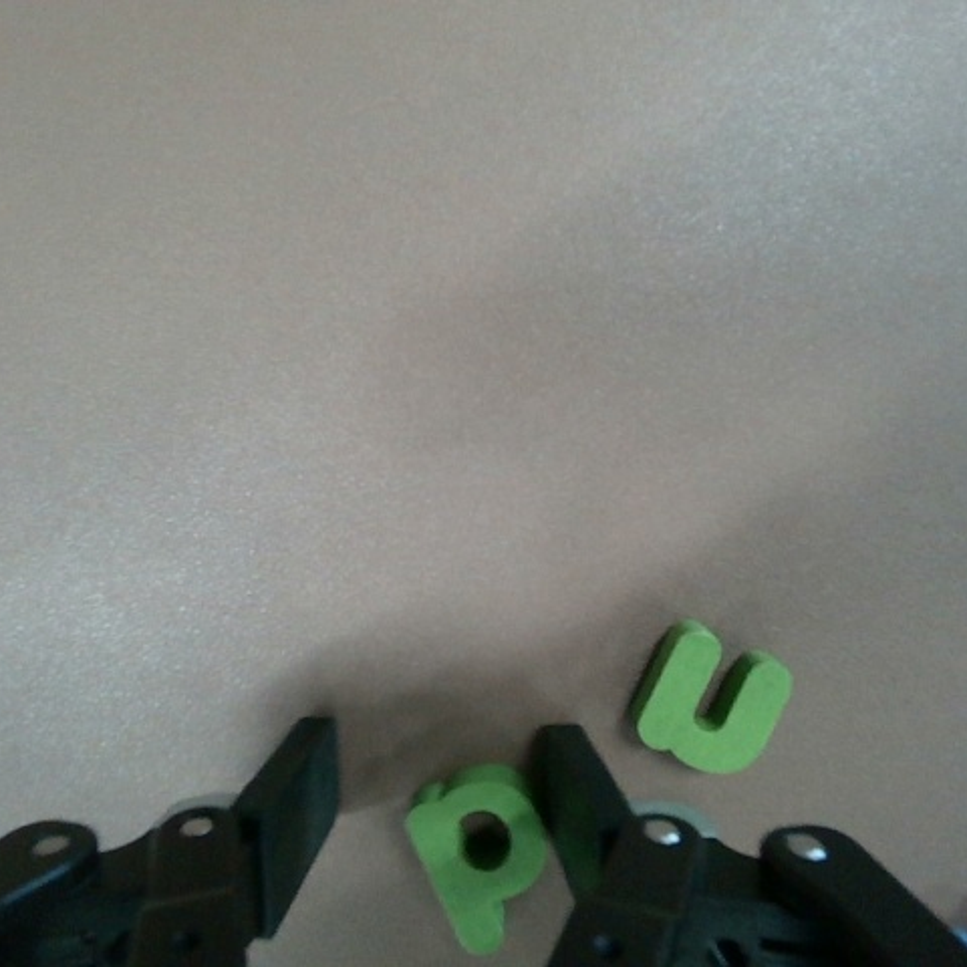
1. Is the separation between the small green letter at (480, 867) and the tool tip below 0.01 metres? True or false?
False
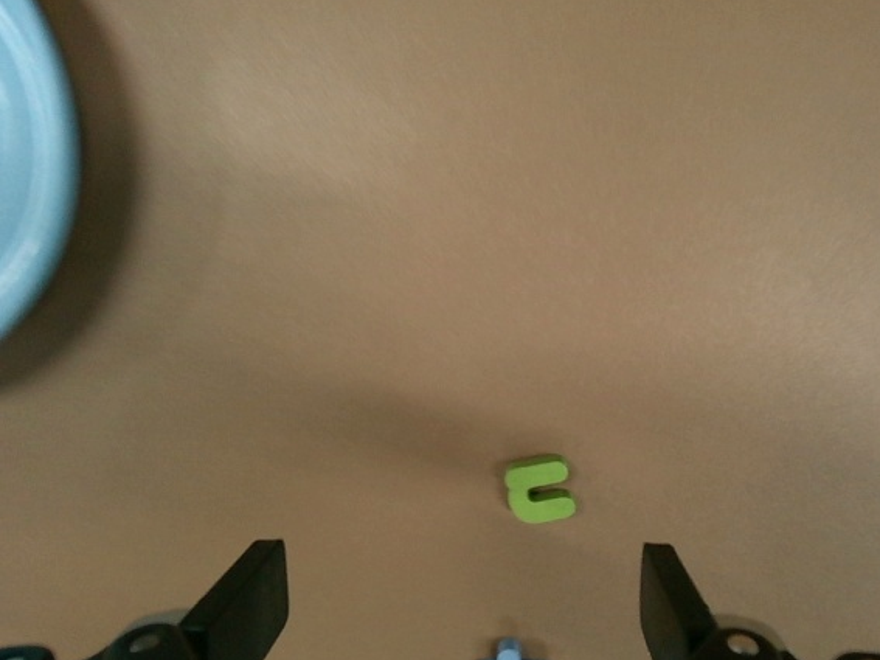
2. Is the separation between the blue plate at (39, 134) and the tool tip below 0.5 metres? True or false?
True
